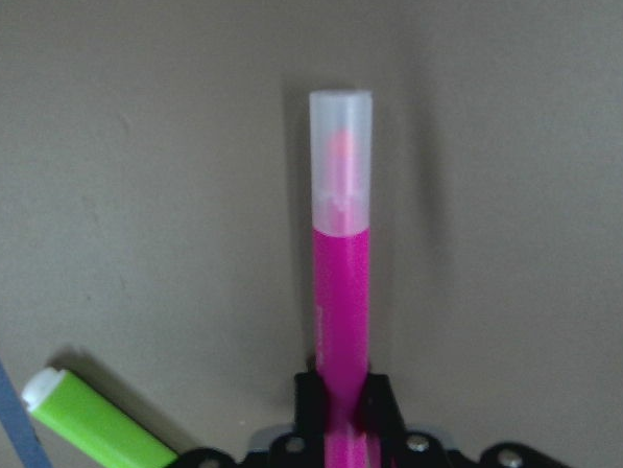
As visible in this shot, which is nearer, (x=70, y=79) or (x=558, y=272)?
(x=70, y=79)

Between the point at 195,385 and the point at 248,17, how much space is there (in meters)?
0.114

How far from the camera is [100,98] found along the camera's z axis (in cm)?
12.6

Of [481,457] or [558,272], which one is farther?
[558,272]

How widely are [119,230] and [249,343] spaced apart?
0.053 metres

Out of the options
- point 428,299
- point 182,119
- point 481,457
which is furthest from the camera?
point 428,299

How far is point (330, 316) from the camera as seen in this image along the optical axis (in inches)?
5.43

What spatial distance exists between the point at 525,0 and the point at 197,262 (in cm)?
11.1

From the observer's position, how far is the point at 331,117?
0.119m

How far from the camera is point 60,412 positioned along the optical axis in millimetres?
147

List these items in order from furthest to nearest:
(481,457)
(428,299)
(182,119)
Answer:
(428,299)
(182,119)
(481,457)

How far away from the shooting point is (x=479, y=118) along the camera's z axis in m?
0.128

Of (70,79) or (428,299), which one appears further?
(428,299)

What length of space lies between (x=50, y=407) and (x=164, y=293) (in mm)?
48

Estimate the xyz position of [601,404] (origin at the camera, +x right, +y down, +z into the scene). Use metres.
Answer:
(0.097, 0.057, 0.163)

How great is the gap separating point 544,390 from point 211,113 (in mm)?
137

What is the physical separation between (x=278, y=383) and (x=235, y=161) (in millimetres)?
75

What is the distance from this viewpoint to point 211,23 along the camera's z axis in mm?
119

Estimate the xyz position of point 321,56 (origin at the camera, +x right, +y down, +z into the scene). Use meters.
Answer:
(0.003, -0.045, 0.122)

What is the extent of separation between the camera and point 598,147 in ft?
0.430

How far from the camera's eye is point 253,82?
0.124 metres

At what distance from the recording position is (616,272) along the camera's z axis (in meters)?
0.145

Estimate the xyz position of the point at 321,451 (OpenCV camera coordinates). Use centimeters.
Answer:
(0.2, 5.0, 11.2)
